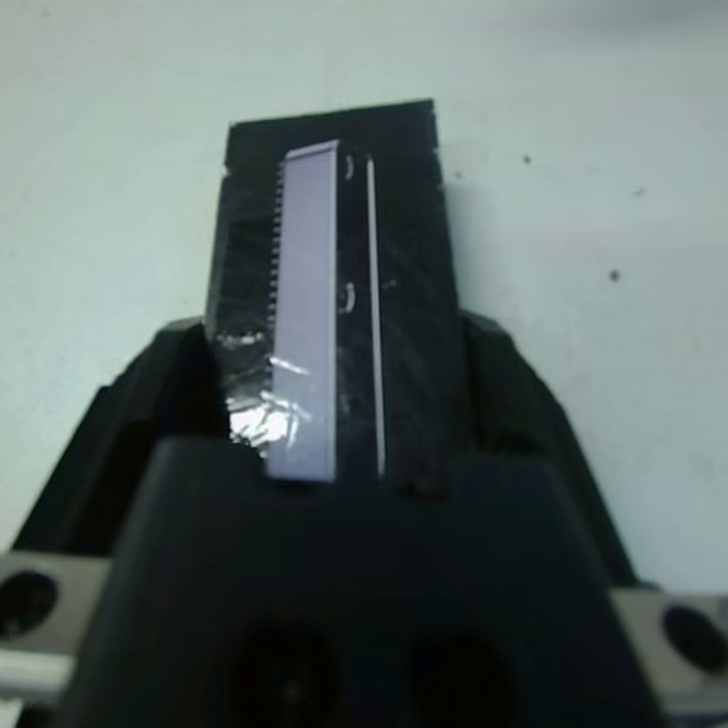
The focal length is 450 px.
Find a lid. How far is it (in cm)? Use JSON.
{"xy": [334, 273], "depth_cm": 9.5}
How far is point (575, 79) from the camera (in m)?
0.141
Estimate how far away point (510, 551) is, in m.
0.049
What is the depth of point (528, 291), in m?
0.115
